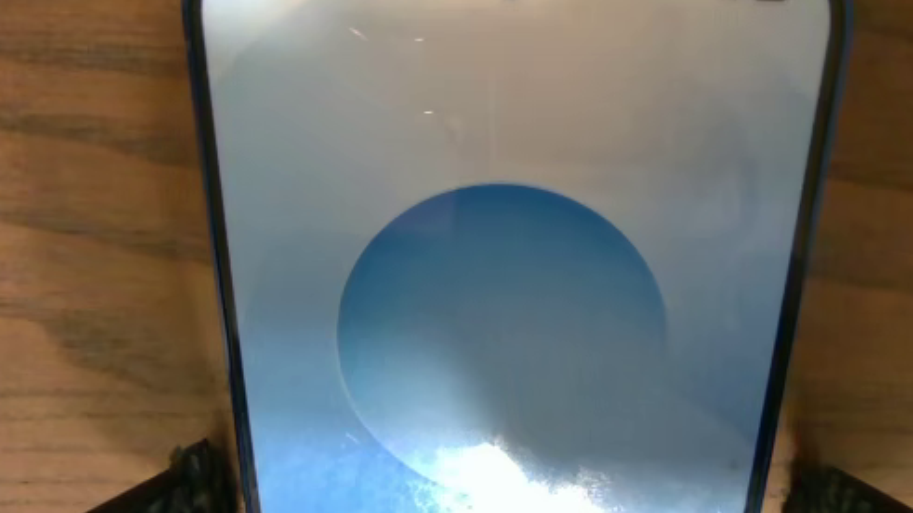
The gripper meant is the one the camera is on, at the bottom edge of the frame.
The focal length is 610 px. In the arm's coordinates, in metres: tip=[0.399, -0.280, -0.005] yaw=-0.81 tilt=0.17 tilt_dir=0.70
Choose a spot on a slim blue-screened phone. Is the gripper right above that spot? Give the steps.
Slim blue-screened phone: pixel (504, 231)
Where the gripper would land: (502, 501)
Error right in the image ≈ 0.000 m
Error up in the image ≈ 0.045 m
Image right, in the arm's axes = (cos(yaw), sin(yaw)) = (cos(-0.81), sin(-0.81)) = (0.689, -0.724)
Image up, in the arm's axes = (-sin(yaw), cos(yaw)) = (0.724, 0.689)
Move = error right × image right + error up × image up = 0.000 × (0.689, -0.724) + 0.045 × (0.724, 0.689) = (0.033, 0.031) m
New position = tip + move = (0.399, -0.280) + (0.033, 0.031) = (0.432, -0.249) m
Distance to move = √(0.033² + 0.031²) = 0.045 m
Lined up (within 0.02 m)? 0.045 ≥ 0.02, so no
